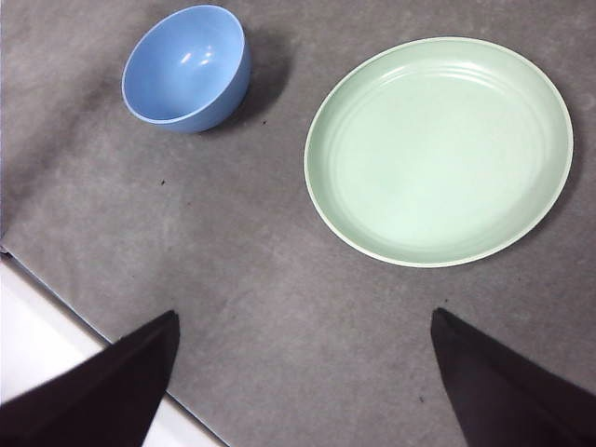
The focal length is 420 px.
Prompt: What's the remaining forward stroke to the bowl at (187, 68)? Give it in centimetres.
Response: Around 38.8 cm to go.

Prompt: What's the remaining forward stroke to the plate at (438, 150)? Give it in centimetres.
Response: Around 24.2 cm to go.

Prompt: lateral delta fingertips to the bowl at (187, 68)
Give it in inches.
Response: From here, 5.1 in to the left.

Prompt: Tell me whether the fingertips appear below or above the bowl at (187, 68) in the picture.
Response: In the picture, the fingertips are below the bowl at (187, 68).

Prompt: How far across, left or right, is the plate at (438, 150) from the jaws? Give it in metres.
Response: Estimate: 0.109 m to the right.

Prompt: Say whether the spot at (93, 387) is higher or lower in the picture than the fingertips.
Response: The spot at (93, 387) is lower in the picture.

